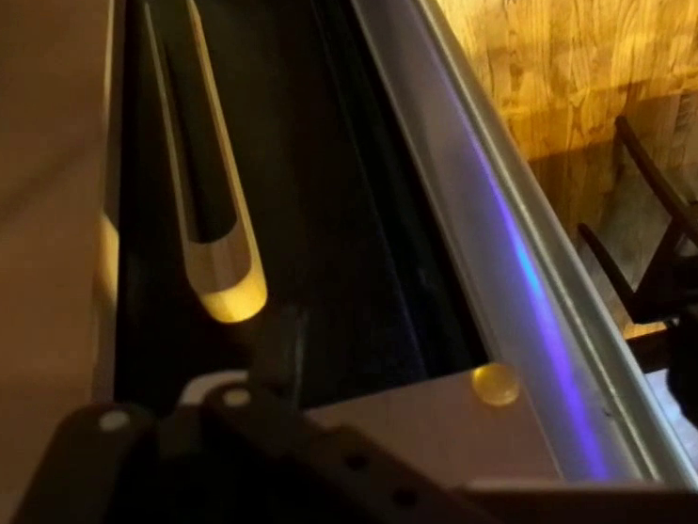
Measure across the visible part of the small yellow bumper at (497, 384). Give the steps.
Real size ~ 1.2 cm
Opposite edges: (471, 384), (519, 384)
Size in pixels = 519 - 471 = 48 px
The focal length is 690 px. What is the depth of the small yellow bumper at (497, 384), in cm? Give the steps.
Distance = focal length * real size / size in pixels = 690 * 1.2 / 48 = 17.2 cm
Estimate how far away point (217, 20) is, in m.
0.39
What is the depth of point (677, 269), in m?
2.16
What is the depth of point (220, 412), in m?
0.11
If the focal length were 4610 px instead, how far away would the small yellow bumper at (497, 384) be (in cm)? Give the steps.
Distance = focal length * real size / size in pixels = 4610 * 1.2 / 48 = 115.2 cm
